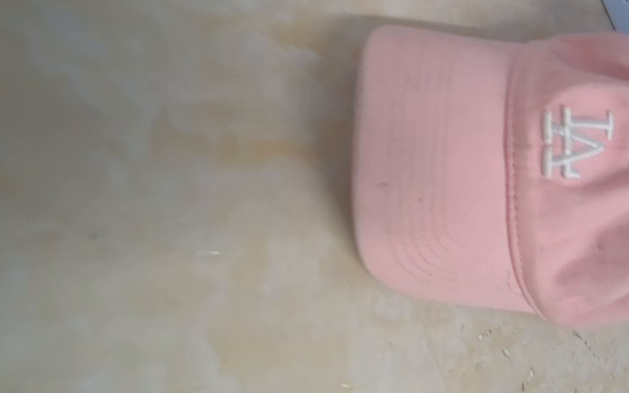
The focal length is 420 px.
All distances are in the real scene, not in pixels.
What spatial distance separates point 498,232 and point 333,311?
0.082m

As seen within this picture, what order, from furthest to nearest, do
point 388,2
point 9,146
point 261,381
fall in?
point 388,2 > point 261,381 > point 9,146

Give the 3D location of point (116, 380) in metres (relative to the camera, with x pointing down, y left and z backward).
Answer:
(0.059, 0.064, -0.170)

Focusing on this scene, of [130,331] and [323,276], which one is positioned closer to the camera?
[130,331]

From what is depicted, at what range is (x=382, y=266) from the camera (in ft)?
0.624

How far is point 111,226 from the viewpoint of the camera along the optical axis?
17.2 cm

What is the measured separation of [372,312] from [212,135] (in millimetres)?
103

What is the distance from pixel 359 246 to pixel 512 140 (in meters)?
0.080

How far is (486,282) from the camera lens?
7.17 inches

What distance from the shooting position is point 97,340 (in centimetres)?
16.9

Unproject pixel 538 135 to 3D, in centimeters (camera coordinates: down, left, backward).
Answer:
(-2.5, -9.7, -16.6)

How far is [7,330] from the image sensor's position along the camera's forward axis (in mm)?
161

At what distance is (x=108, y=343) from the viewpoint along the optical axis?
17.0 centimetres

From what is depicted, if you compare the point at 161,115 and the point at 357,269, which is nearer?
the point at 161,115

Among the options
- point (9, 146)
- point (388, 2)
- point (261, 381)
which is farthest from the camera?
point (388, 2)

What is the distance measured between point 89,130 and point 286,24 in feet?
0.283

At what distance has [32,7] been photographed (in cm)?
16.7

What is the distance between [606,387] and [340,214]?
0.233m

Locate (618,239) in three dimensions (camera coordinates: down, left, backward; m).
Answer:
(0.020, -0.141, -0.170)

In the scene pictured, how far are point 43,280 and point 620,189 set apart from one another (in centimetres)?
22.4

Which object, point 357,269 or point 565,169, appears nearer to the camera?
point 565,169

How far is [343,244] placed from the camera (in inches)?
7.94

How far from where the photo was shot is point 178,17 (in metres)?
0.183
